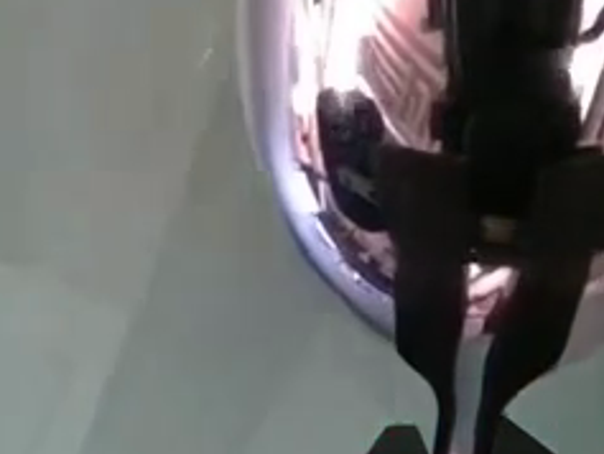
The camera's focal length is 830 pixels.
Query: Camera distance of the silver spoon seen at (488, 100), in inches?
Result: Around 2.4 inches.
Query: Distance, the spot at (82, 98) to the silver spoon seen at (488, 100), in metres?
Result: ~0.054 metres
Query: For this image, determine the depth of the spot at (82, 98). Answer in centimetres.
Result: It's about 9.8 centimetres away.
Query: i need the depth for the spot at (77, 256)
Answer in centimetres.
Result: About 10.5 centimetres.
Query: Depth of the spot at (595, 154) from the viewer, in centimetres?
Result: Estimated at 6.1 centimetres.
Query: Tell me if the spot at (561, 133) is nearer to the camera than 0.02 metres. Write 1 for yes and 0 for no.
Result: 0
